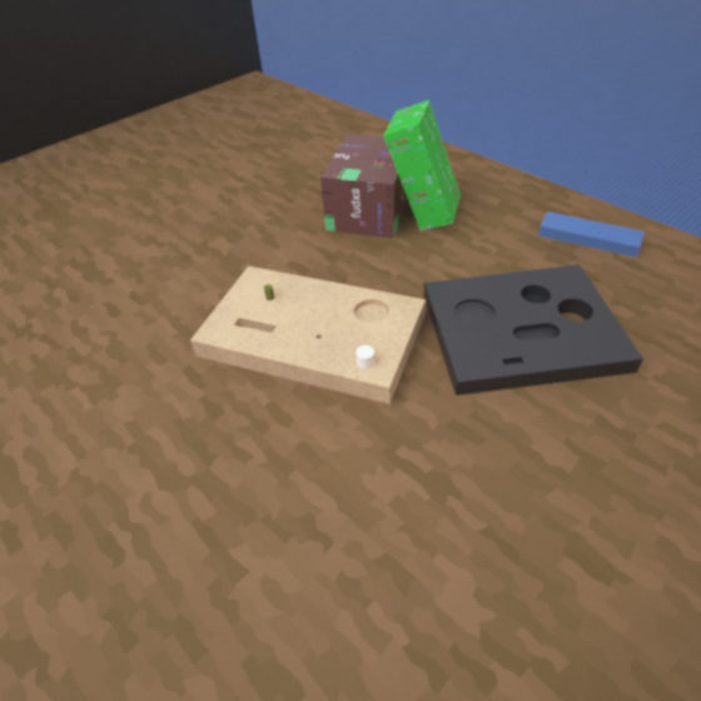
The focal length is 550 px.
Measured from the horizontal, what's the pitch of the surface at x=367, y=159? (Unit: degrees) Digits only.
0
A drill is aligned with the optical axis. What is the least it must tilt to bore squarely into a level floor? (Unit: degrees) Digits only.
44
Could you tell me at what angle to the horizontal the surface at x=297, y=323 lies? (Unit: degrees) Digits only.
0
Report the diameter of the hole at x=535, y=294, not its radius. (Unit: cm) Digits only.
2.5
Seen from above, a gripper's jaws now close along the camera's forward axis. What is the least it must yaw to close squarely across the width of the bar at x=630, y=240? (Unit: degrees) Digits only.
27
